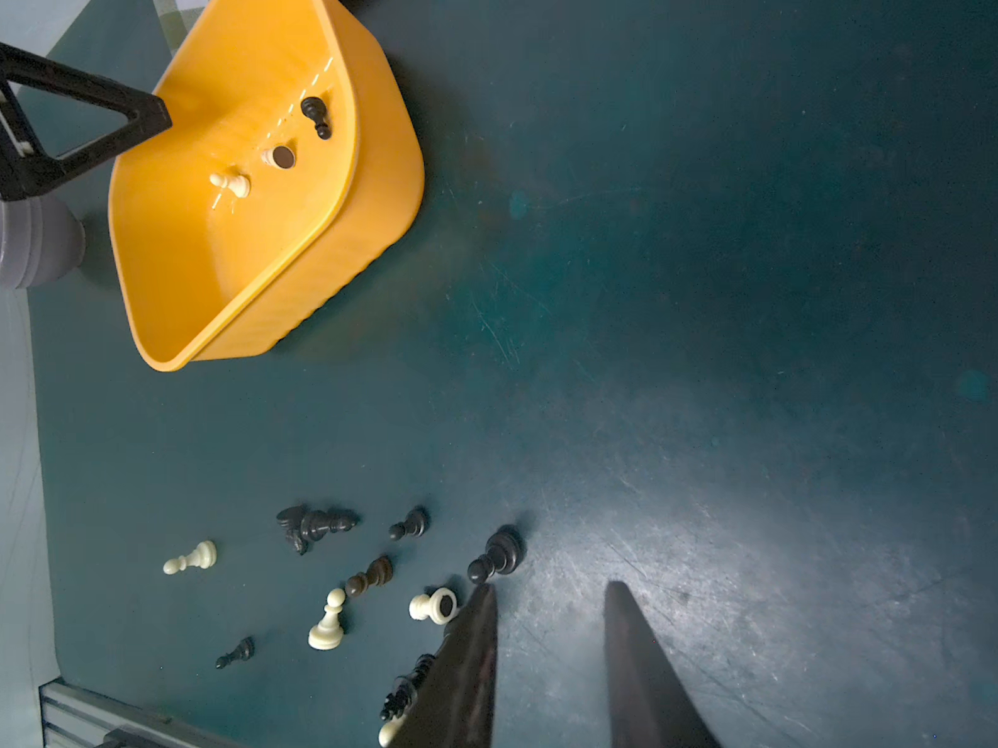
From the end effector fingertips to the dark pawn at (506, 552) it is 148 millimetres.
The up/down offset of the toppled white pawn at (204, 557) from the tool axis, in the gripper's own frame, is 215 millimetres down.
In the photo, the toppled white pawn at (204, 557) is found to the left of the gripper.
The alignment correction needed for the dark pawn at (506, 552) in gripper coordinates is 18 millimetres left and 102 millimetres down.
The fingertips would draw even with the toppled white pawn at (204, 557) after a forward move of 199 millimetres.
